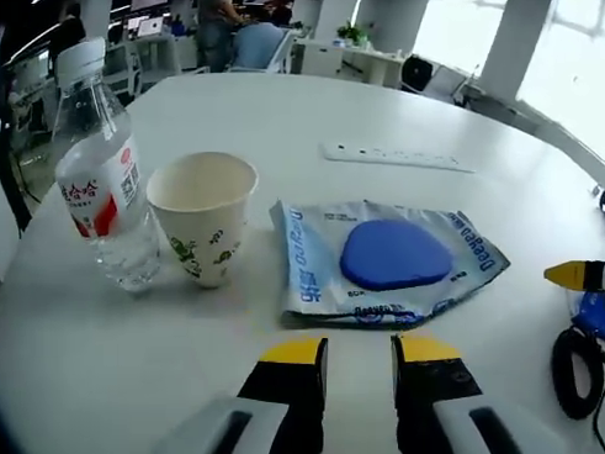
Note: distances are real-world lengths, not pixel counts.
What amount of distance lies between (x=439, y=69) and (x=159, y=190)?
243.7cm

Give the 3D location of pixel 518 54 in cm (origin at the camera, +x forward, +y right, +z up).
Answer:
(159.2, 217.2, 189.7)

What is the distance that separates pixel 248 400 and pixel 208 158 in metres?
0.159

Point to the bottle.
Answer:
(102, 177)

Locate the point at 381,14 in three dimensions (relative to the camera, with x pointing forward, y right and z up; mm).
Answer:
(4095, 1441, 4653)

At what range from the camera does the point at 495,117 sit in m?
1.824

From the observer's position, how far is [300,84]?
0.667 metres

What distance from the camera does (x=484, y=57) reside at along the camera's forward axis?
210.8cm

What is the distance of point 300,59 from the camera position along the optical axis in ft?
8.296

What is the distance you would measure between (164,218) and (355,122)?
0.439 metres

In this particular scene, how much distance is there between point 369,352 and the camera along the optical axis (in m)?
0.166

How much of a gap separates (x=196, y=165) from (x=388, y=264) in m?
0.171

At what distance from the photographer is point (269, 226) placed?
0.813 feet

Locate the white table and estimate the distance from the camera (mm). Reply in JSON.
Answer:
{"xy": [302, 121], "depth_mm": 452}

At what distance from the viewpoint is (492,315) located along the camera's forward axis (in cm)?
18.7

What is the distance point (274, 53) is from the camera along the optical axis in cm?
159.5

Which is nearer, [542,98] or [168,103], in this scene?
[168,103]

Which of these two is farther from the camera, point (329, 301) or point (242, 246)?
point (242, 246)

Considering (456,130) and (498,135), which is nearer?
(456,130)
